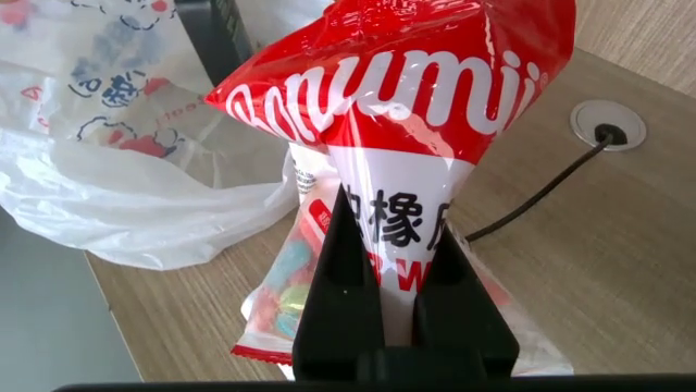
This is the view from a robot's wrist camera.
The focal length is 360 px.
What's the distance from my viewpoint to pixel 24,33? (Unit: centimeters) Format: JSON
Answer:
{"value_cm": 29.2}
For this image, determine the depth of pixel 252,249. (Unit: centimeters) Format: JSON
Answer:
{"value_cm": 26.9}
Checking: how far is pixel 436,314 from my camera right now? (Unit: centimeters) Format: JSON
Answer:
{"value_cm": 6.8}
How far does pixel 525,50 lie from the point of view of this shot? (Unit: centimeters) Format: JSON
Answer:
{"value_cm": 8.6}
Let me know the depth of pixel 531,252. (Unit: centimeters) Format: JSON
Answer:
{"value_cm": 24.9}
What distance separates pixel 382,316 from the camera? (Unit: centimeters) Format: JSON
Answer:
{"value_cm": 7.2}
